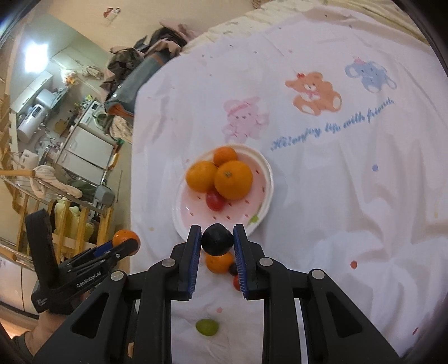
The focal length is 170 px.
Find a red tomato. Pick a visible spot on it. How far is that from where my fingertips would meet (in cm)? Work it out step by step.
Where the fingertips would meet: pixel (218, 233), depth ≈ 12.9 cm
Red tomato: pixel (215, 201), depth ≈ 28.7 cm
Forward = object depth − fingertip depth = 28.7 − 12.9 = 15.8 cm
Right of the fingertips ≈ -0.4 cm
Down from the fingertips ≈ -1.1 cm
Total distance = √(forward² + right² + down²) = √(15.8² + (-0.4)² + (-1.1)²) = 15.8 cm
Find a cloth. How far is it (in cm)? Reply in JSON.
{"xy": [358, 209], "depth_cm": 16.8}
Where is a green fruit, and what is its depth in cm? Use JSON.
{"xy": [207, 326], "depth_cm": 18.7}
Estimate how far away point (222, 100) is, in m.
0.415
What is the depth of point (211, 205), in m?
0.289
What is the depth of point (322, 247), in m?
0.182
